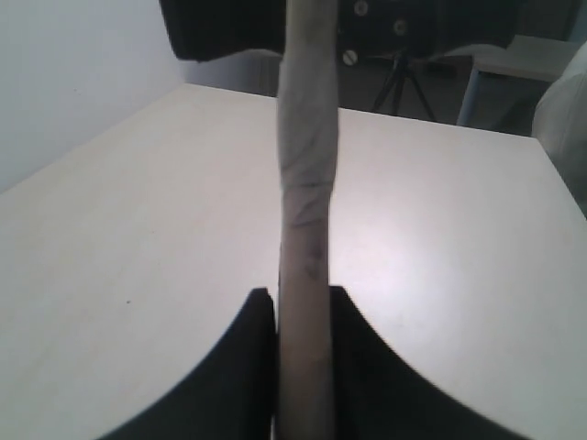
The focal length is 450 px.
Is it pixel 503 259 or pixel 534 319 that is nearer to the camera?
pixel 534 319

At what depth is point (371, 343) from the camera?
86 mm

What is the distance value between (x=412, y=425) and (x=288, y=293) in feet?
0.12

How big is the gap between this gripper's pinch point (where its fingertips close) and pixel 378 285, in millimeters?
343

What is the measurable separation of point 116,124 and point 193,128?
121 millimetres

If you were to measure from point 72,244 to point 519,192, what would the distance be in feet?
1.93

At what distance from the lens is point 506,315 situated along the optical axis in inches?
16.87

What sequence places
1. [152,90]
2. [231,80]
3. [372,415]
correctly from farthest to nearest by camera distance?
[231,80] > [152,90] > [372,415]

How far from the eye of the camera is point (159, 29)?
30.79 inches

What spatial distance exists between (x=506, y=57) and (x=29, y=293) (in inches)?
69.42

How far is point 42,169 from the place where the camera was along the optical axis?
58.6 cm

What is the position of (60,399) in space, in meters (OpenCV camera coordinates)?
(-0.159, 0.138, 0.314)

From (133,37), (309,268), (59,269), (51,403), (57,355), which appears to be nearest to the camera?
(309,268)

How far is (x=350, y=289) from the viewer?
17.29 inches

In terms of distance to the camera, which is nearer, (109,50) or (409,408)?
(409,408)

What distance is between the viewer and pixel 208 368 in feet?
0.26

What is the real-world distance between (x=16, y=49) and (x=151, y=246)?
0.27 m

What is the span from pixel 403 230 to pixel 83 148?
459 millimetres

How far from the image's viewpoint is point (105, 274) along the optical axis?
0.43m

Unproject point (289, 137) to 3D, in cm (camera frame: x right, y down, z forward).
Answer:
(-0.1, -1.3, 9.6)

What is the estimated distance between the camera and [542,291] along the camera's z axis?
0.47 metres

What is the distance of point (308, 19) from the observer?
0.09 m

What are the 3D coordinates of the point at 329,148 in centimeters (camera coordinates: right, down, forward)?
(0.8, -1.1, 9.6)

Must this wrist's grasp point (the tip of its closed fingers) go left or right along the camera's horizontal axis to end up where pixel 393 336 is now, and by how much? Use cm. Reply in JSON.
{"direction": "right", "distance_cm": 8.6}

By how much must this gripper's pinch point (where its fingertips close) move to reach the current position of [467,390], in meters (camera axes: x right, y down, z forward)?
(0.133, 0.115, 0.231)

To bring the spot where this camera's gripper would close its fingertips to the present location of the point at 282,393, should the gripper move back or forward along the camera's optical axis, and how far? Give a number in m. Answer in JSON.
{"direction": "back", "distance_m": 0.033}

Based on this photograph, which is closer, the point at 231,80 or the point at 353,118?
the point at 353,118
